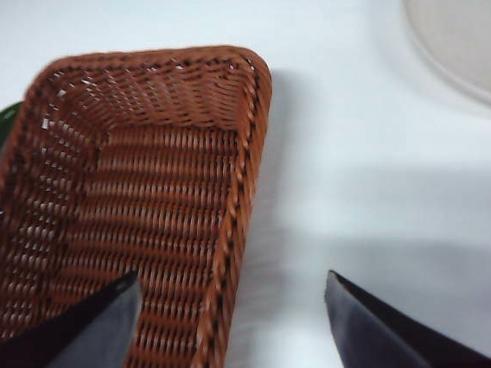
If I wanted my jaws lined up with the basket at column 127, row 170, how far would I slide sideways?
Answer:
87 millimeters to the left.
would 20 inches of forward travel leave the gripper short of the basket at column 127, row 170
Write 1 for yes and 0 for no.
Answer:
0
